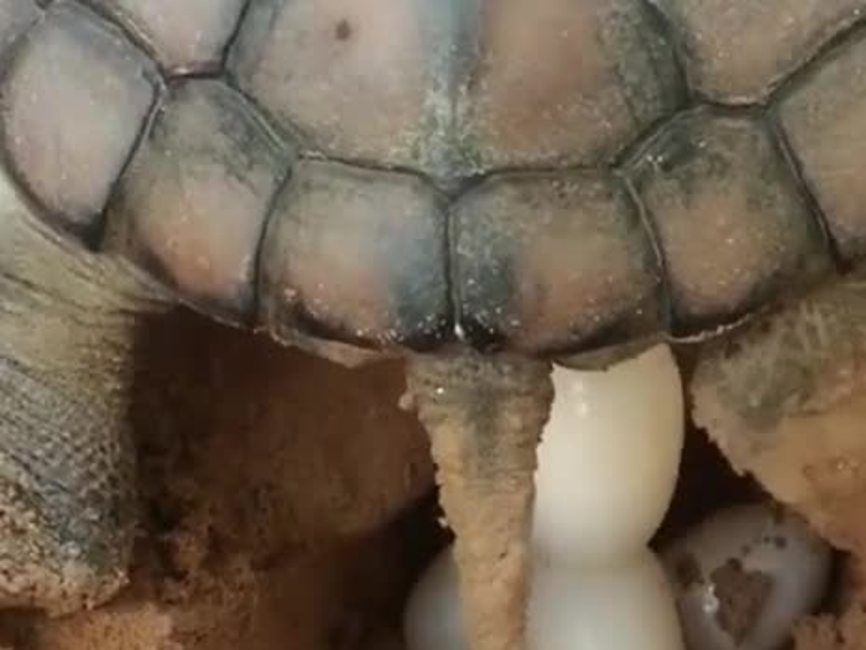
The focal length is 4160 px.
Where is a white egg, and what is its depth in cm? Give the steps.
Location: (609, 460)
Endpoints: (572, 563), (656, 346)
Span in the image = √((656 − 572)² + (563 − 346)²) = 233 px
Real span ≈ 3.1 cm
Distance = focal length × real span ÷ span in the image = 4160 × 3.1 ÷ 233 = 55.3 cm
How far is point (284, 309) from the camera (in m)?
0.497
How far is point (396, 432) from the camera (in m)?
0.586
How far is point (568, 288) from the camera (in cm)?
49.0
